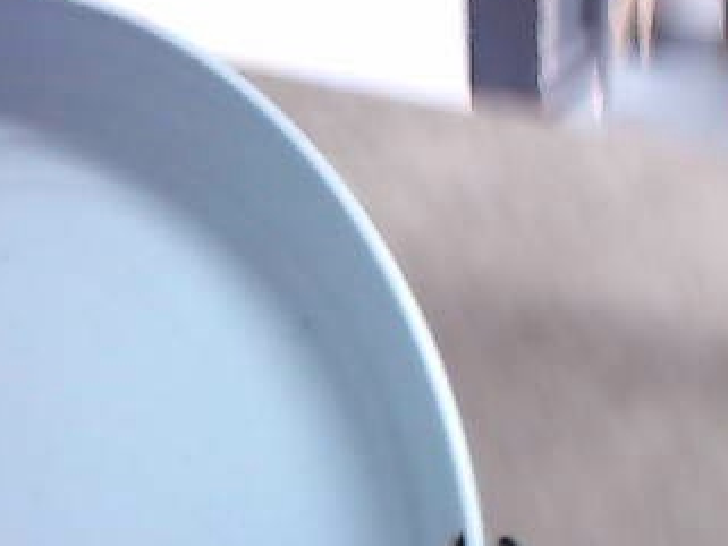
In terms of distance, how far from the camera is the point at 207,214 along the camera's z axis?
0.565ft

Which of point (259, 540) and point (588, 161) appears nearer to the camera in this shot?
point (259, 540)

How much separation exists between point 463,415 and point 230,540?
15.12 inches

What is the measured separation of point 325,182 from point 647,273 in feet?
1.769

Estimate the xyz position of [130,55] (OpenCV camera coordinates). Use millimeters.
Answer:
(-35, -33, 167)

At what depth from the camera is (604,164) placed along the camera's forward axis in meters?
0.805

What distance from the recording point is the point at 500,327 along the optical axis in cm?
61.3

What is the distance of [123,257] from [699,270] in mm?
546

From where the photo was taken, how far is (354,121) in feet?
2.973

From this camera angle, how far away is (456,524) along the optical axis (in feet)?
0.437

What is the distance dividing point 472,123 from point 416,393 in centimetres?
76.1

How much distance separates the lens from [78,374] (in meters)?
0.178

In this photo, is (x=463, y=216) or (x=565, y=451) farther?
(x=463, y=216)

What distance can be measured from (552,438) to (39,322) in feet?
1.245

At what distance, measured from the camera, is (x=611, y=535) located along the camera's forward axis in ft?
1.498

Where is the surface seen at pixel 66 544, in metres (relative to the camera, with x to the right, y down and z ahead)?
(-0.049, 0.046, 0.176)

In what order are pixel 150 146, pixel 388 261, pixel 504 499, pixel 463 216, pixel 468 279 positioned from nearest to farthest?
1. pixel 388 261
2. pixel 150 146
3. pixel 504 499
4. pixel 468 279
5. pixel 463 216

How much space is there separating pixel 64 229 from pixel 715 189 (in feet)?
2.168

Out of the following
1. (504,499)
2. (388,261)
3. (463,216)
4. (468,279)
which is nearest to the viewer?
(388,261)

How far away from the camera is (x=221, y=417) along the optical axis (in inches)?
6.75

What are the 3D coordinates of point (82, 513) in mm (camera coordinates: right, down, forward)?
(-47, 40, 176)

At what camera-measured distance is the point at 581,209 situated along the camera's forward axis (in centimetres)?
74.2

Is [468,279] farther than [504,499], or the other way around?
[468,279]
